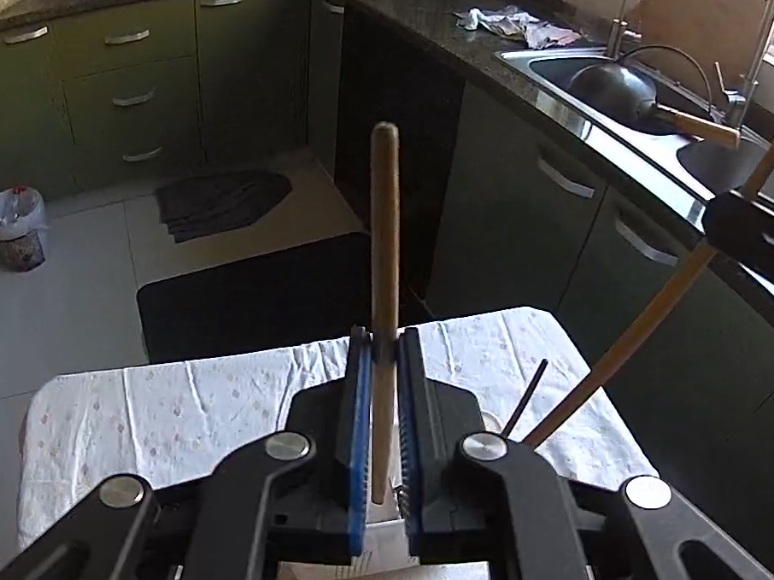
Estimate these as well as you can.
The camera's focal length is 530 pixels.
What's the end-to-end length of the cloth at <221, 202>? -> around 0.50m
